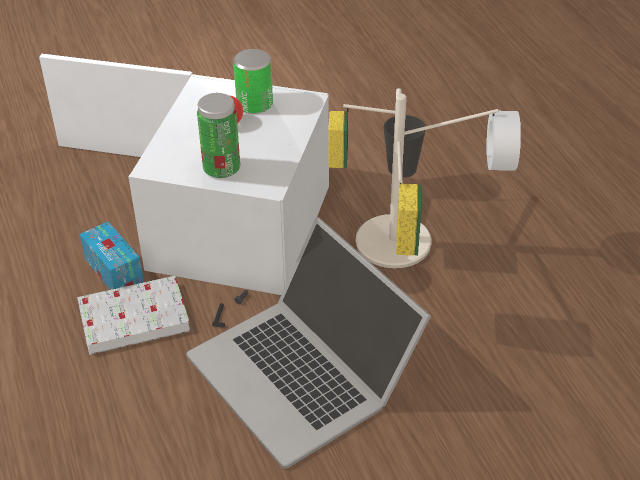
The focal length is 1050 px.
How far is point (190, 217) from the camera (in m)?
1.979
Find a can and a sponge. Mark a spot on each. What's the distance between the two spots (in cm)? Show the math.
Can: pixel (253, 80), depth ≈ 203.5 cm
Sponge: pixel (338, 139), depth ≈ 192.4 cm
Gap across the image ≈ 20.6 cm
Depth gap = 203.5 − 192.4 = 11.1 cm
Distance = √(gap across the image² + depth gap²) = √(20.6² + 11.1²) = 23.4 cm
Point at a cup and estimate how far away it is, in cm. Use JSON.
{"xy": [410, 144], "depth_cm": 216.3}
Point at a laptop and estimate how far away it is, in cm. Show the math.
Pixel: (315, 350)
Opposite edges: (244, 423), (384, 275)
Apparent span = √((384 − 244)² + (423 − 275)²) = 204 px
Real span ≈ 35.6 cm
Depth = focal length × real span / apparent span = 1050 × 35.6 / 204 = 183.2 cm
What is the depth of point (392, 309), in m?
1.819
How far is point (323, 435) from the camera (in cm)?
179.4
